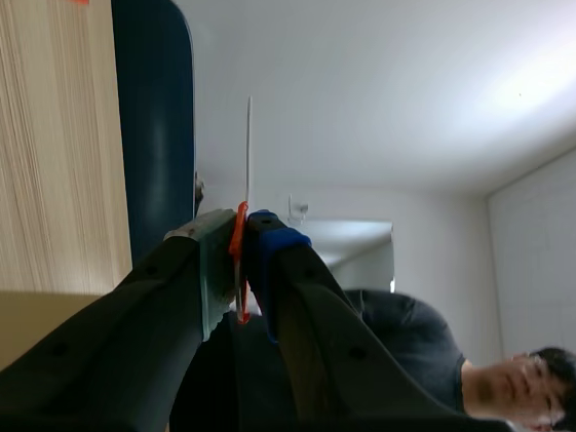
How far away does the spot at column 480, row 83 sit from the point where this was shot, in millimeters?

Looking through the camera, the spot at column 480, row 83 is about 1532 millimeters away.

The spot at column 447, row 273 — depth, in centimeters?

The range from the camera to the spot at column 447, row 273 is 259.5 centimeters.

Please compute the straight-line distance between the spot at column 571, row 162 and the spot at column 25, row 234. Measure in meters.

Measured point to point, the spot at column 571, row 162 and the spot at column 25, row 234 are 2.369 meters apart.

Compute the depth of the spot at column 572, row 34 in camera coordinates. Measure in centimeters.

The spot at column 572, row 34 lies at roughly 126.5 centimeters from the camera.

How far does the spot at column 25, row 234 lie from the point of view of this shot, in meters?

The distance between the lens and the spot at column 25, row 234 is 0.296 meters.

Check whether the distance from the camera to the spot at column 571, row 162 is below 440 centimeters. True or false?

true

